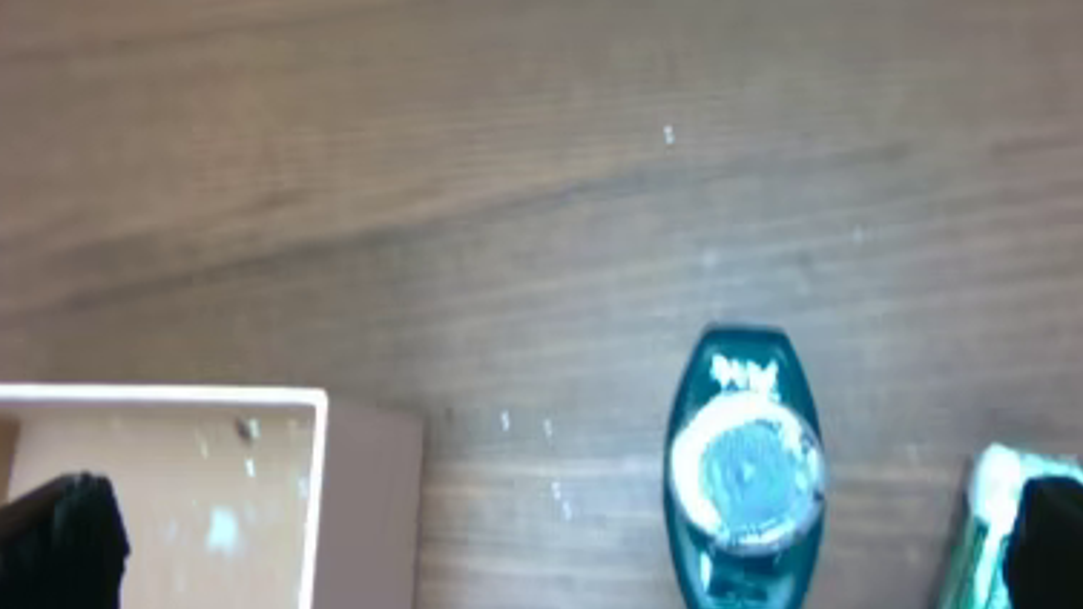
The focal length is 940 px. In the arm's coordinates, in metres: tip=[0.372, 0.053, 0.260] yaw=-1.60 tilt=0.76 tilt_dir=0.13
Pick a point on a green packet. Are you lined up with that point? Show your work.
Green packet: pixel (983, 607)
Going straight down, the gripper lands at: (664, 500)
Offset right in the image ≈ 0.102 m
Offset up in the image ≈ -0.032 m
Image right, in the arm's axes = (cos(yaw), sin(yaw)) = (cos(-1.60), sin(-1.60)) = (-0.029, -1.000)
Image up, in the arm's axes = (-sin(yaw), cos(yaw)) = (1.000, -0.029)
Move = offset right · image right + offset up · image up = 0.102 · (-0.029, -1.000) + (-0.032) · (1.000, -0.029) = (-0.035, -0.101) m
Goal = tip + move = (0.372, 0.053) + (-0.035, -0.101) = (0.337, -0.048) m
Distance to move = √((-0.035)² + (-0.101)²) = 0.107 m
Lined up (within 0.02 m)? 0.107 ≥ 0.02, so no
